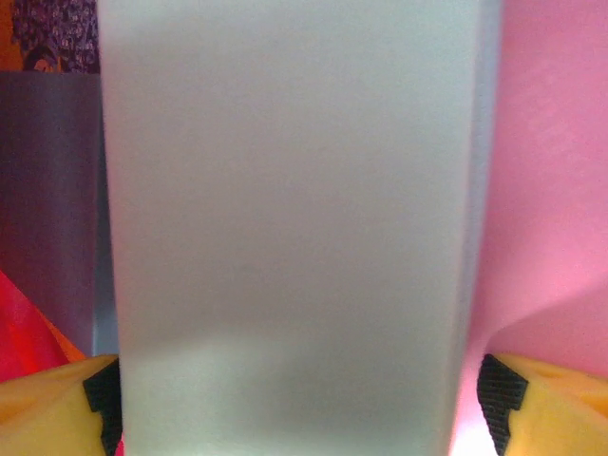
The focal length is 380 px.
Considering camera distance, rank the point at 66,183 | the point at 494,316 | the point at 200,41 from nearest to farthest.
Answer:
the point at 200,41 < the point at 494,316 < the point at 66,183

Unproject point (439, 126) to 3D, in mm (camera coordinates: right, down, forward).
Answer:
(23, -18, 64)

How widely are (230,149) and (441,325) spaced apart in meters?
0.050

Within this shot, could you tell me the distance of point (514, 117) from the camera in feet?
0.251

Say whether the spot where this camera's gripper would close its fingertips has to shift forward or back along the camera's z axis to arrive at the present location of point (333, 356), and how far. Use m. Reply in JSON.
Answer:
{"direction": "back", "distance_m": 0.022}

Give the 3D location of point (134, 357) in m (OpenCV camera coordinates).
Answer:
(-0.033, 0.025, 0.073)

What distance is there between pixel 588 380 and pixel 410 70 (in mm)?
70

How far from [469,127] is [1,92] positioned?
17.7 centimetres

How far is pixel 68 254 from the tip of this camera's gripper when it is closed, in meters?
0.093

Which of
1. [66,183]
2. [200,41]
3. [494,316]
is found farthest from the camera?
[66,183]

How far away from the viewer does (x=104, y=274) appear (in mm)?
119

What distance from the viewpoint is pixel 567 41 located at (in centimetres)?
7.0

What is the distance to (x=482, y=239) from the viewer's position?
8.5 cm

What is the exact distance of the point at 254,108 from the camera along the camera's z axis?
0.064m

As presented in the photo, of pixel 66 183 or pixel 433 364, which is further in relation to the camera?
pixel 66 183

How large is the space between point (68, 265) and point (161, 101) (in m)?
0.093

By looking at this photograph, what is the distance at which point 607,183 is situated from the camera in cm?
7.2

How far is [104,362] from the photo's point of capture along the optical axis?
0.084 metres

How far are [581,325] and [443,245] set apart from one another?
0.039 metres

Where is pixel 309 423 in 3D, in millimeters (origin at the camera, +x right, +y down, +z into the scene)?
(1, 38, 74)

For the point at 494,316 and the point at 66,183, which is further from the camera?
the point at 66,183

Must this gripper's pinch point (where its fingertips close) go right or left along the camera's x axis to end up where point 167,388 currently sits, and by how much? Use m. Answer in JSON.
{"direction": "left", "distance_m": 0.028}

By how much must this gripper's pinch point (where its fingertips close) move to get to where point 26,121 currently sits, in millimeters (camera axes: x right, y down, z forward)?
(-105, -77, 45)

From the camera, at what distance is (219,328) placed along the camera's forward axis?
0.233 feet

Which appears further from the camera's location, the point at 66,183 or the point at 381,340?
the point at 66,183

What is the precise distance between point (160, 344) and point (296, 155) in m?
0.045

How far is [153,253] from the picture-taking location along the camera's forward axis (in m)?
0.069
